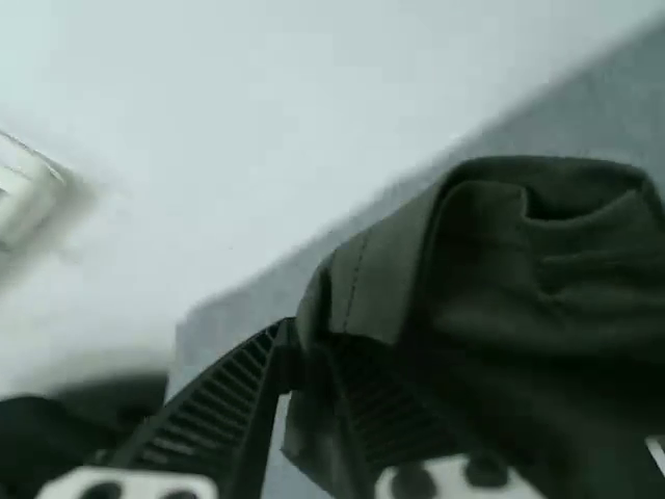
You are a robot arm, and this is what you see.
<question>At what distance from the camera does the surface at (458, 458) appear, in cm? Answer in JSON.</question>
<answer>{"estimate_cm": 7.9}</answer>
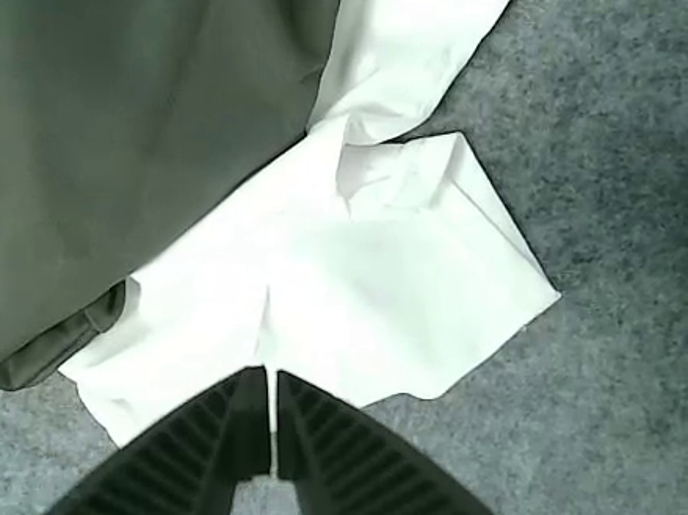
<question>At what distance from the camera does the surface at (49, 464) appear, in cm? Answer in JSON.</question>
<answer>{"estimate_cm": 27.7}</answer>
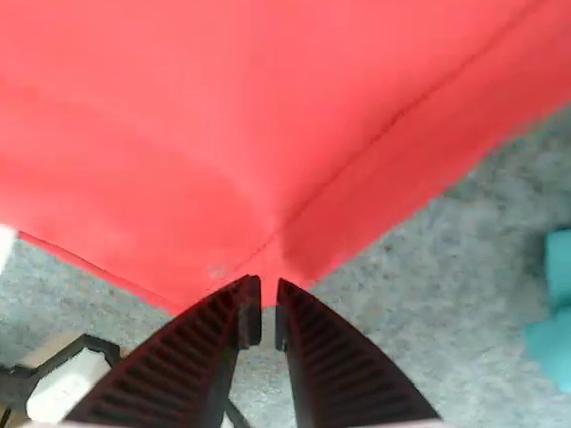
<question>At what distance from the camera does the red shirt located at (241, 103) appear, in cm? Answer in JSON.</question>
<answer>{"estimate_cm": 13.4}</answer>
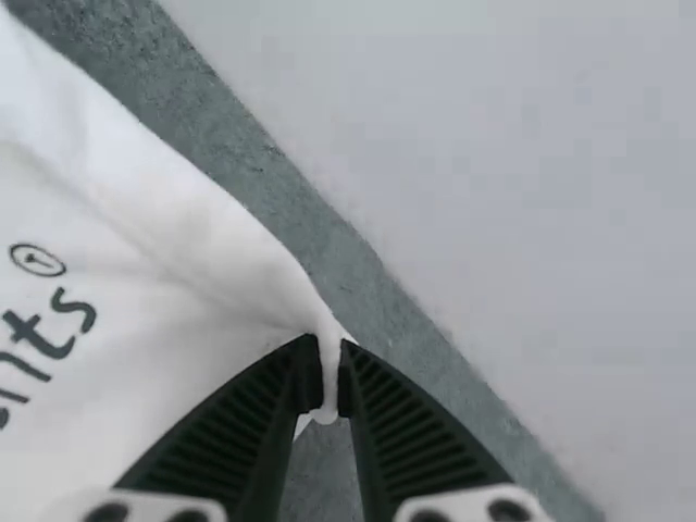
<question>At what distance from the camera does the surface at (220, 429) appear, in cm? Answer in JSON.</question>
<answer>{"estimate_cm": 9.2}</answer>
